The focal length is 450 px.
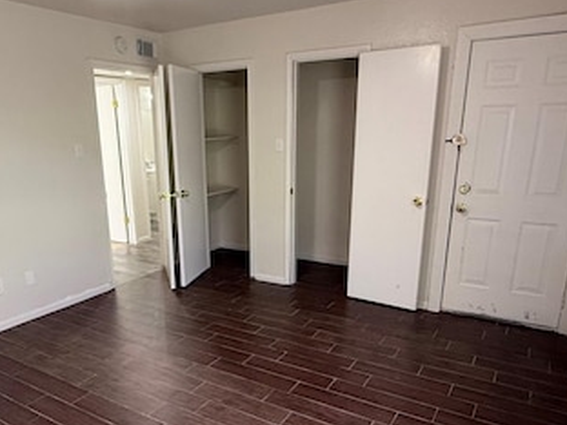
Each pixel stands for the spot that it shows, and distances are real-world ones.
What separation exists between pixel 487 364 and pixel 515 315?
2.54 ft

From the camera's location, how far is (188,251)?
438 cm

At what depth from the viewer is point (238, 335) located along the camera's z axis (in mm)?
3252

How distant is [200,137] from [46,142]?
1.47 metres

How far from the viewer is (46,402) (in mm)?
2325

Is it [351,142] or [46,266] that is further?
[351,142]

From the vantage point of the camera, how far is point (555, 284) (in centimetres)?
338

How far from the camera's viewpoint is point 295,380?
8.64 ft

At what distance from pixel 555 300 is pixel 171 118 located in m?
3.36

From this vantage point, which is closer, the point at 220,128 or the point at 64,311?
the point at 64,311

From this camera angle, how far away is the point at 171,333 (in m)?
3.25

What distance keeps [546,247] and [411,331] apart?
1087 millimetres

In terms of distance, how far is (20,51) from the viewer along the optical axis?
132 inches

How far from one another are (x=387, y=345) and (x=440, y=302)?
2.80 ft

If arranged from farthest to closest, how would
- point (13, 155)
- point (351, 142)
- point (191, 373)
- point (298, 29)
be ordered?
point (351, 142) > point (298, 29) > point (13, 155) > point (191, 373)

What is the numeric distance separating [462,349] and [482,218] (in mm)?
1012

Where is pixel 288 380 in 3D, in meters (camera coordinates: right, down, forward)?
(0.02, 1.02, 2.63)

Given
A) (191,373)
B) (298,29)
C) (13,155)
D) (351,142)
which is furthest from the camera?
(351,142)

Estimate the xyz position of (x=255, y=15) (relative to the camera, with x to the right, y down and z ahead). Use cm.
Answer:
(-27, -162, 407)

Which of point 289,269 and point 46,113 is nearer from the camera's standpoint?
point 46,113

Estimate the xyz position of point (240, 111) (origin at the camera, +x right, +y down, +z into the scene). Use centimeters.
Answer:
(-55, -116, 560)

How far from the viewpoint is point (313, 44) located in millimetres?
3957

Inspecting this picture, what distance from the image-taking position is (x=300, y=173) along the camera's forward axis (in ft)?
16.8
